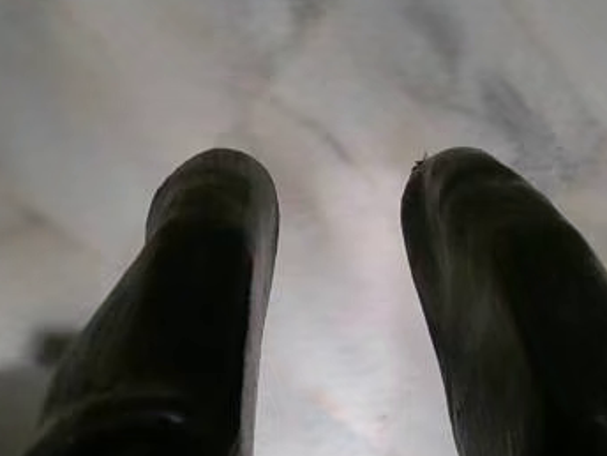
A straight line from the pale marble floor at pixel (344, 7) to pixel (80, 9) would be 0.238 m long.
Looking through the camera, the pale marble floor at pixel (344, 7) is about 0.683 m away.
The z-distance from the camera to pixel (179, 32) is 0.658 m.
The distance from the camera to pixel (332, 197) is 0.673 m.
